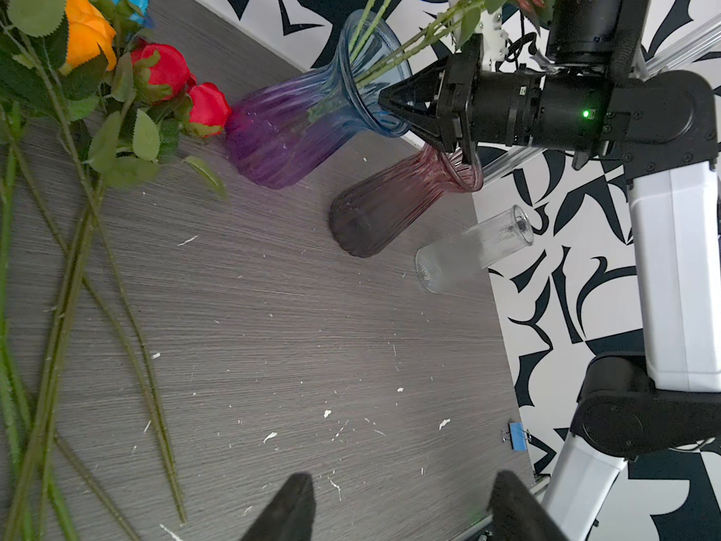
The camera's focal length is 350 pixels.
Operator: Which direction, as seen by the camera, would carry the red rose seen at [165, 78] toward the vase seen at [381, 204] rather than away from it: right or left?
Robot: Right
Operator: Reading the image from its left edge, does the vase seen at [381, 204] come later than the red rose seen at [165, 78]?
Robot: Yes
Operator: In a coordinate system for this image where y increases upward, would the red rose seen at [165, 78] get a higher y value than the vase seen at [381, 204]?
Robot: Yes
